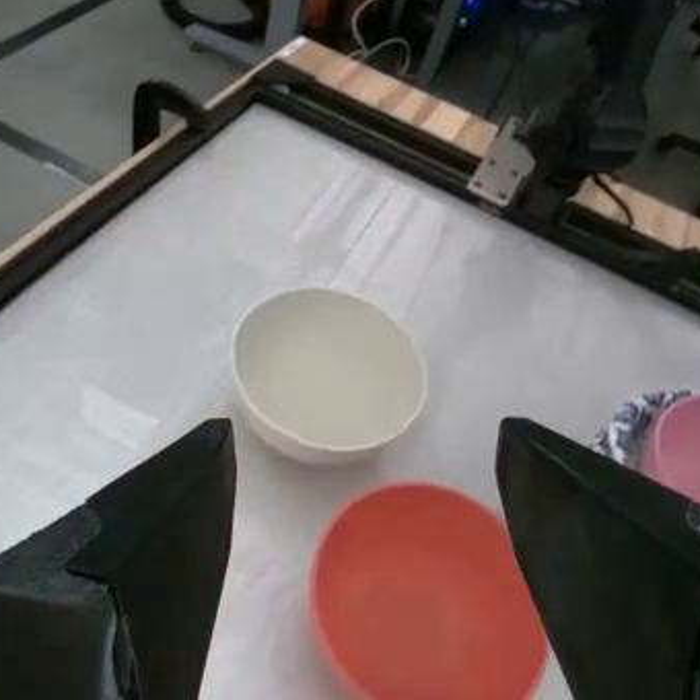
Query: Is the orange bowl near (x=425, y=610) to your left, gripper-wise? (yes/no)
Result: No.
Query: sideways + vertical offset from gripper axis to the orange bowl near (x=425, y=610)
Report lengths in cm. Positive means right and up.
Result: 7.2, -28.1
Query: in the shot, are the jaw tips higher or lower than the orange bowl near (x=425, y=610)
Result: Higher.
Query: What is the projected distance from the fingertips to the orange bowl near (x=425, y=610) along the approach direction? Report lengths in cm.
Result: 27.2
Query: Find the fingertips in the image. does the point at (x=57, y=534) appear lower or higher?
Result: Lower.
